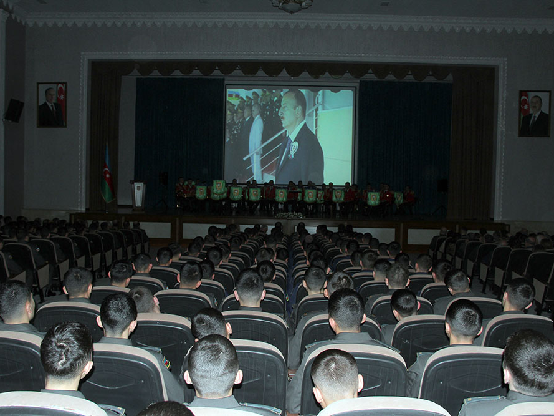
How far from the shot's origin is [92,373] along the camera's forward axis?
2.07 meters

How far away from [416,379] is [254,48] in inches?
436

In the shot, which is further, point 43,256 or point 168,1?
point 168,1

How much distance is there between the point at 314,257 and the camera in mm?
5350

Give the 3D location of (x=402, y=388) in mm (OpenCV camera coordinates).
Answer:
(520, 749, 2141)

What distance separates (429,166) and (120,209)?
33.6 ft

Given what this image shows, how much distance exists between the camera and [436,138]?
57.4ft

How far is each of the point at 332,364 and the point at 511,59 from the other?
41.6 feet

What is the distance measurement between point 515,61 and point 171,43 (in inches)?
327

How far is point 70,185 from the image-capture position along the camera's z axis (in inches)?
504

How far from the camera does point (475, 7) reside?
1152cm

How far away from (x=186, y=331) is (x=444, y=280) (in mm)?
2609

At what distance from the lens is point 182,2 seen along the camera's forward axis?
1150 centimetres

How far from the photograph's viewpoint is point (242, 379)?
227cm

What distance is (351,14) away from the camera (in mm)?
12105

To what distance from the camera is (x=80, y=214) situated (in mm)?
12123

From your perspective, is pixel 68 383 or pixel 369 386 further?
pixel 369 386

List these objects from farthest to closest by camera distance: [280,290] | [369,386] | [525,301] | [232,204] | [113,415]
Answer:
[232,204]
[280,290]
[525,301]
[369,386]
[113,415]

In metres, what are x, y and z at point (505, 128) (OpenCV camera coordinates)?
(5.58, -1.93, 12.63)

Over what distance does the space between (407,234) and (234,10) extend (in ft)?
21.7

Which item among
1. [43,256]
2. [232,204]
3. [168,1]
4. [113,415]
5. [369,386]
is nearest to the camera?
[113,415]

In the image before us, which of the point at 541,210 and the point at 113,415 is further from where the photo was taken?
the point at 541,210

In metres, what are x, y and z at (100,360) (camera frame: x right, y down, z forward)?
(-0.69, 0.60, 2.00)
